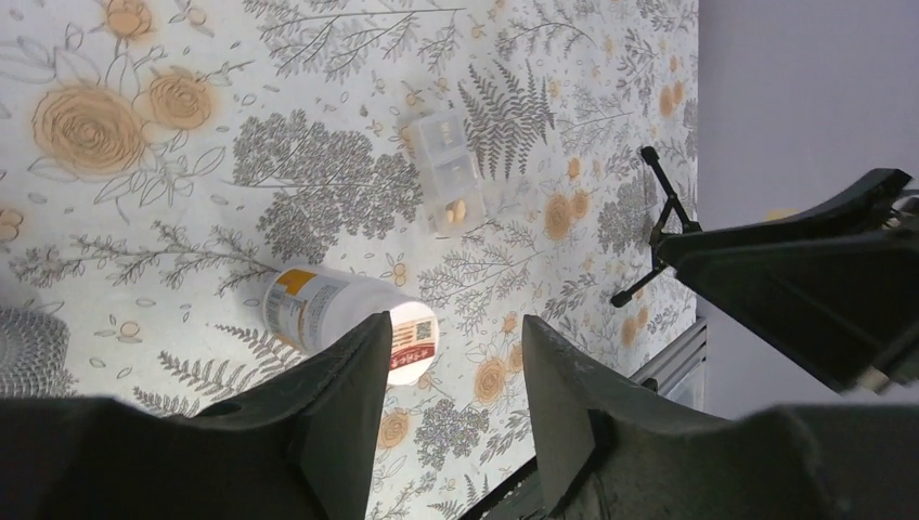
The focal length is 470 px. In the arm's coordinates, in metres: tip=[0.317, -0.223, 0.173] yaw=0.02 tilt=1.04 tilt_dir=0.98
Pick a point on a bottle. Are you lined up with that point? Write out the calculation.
Bottle: at (325, 309)
Going straight down, the gripper lands at: (292, 286)
Offset right in the image ≈ 0.003 m
Offset up in the image ≈ -0.008 m
Image right, in the arm's axes = (cos(yaw), sin(yaw)) = (cos(0.02), sin(0.02)) = (1.000, 0.020)
Image up, in the arm's axes = (-sin(yaw), cos(yaw)) = (-0.020, 1.000)
Move = offset right × image right + offset up × image up = 0.003 × (1.000, 0.020) + (-0.008) × (-0.020, 1.000) = (0.003, -0.008) m
Target = tip + move = (0.317, -0.223) + (0.003, -0.008) = (0.320, -0.231) m
Length of the move = √(0.003² + (-0.008)²) = 0.009 m
Lined up (within 0.02 m)? 0.009 < 0.02, so yes
